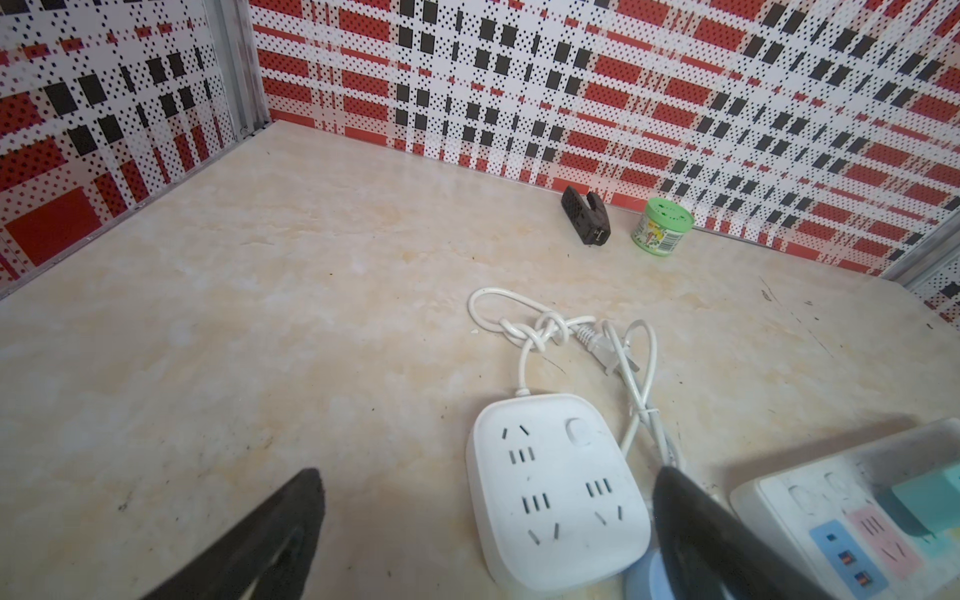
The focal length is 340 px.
Shifting the black clip at 584,215 onto where the green round tub at 663,229 is means going, along the camera's axes, 11 cm to the right, 2 cm down and 1 cm back.
In image terms, the vertical direction the white socket block at 555,499 must move to reach the green round tub at 663,229 is up.
Pushing the white socket block at 555,499 to the black clip moves it, in depth from the camera, farther
